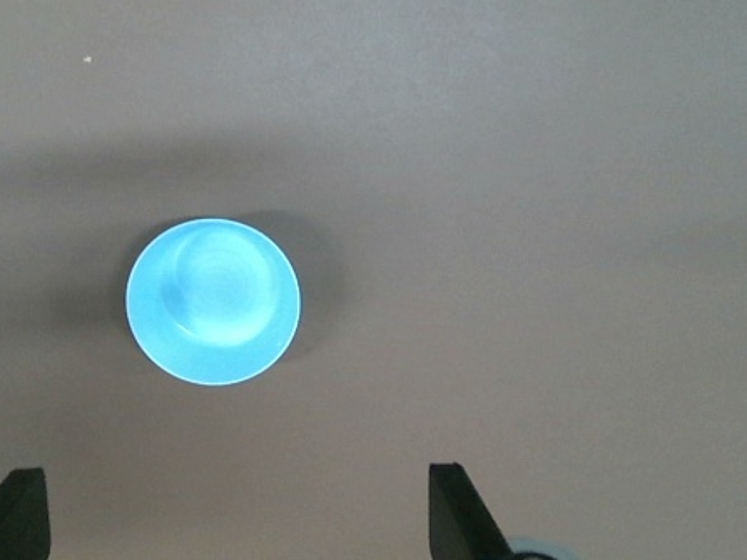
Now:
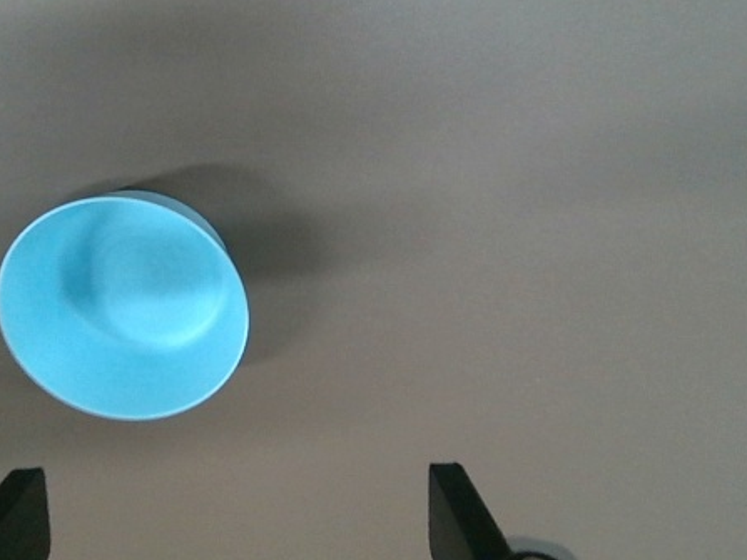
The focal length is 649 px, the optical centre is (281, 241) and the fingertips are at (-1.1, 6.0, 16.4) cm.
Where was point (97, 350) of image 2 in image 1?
[181, 340]
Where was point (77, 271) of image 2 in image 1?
[174, 282]
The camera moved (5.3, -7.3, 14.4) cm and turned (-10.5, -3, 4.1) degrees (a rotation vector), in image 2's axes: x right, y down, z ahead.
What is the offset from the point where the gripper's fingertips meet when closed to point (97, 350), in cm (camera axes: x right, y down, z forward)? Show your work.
Same point in image 1: (181, 340)
Lens distortion: small
Without the rotation = (181, 340) rotated by (10.5, 3, -4.1) degrees = (220, 226)
Disparity in y = 226 − 350 = -124 px
Pixels from centre = 226 − 241 = -15 px
Depth = (focal length × move down − pixels from centre × move ahead) ÷ disparity = (649 × (-7.3) − (-15) × 14.4) ÷ (-124) = (-4737.7 − (-216)) ÷ (-124) = -4521.7 ÷ (-124) = 36.5 cm
Right of the camera = (x − centre x) × depth ÷ focal length = (97 − 281) × 36.5 ÷ 649 = -10.3 cm
Down from the camera = (y − centre y) × depth ÷ focal length = (350 − 241) × 36.5 ÷ 649 = 6.1 cm
From the fingertips = (right, down, depth) − fingertips = (-10.3, 6.1, 36.5) − (-1.1, 6.0, 16.4) = (-9.2, 0.1, 20.1) cm
Is that point where the fingertips would close? no
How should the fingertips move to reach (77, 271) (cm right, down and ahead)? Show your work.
Same point in image 1: (174, 282)
Lens distortion: small
Without the rotation = (174, 282) rotated by (10.5, 3, -4.1) degrees = (207, 169)
Disparity in x = 207 − 77 = 130 px
Pixels from centre = 207 − 281 = -74 px
Depth = (focal length × move right − pixels from centre × move ahead) ÷ disparity = (649 × 5.3 − (-74) × 14.4) ÷ 130 = (3439.7 − (-1065.6)) ÷ 130 = 4505.3 ÷ 130 = 34.7 cm
Right of the camera = (x − centre x) × depth ÷ focal length = (77 − 281) × 34.7 ÷ 649 = -10.9 cm
Down from the camera = (y − centre y) × depth ÷ focal length = (271 − 241) × 34.7 ÷ 649 = 1.6 cm
From the fingertips = (right, down, depth) − fingertips = (-10.9, 1.6, 34.7) − (-1.1, 6.0, 16.4) = (-9.8, -4.4, 18.3) cm
Is that point where the fingertips would close? no
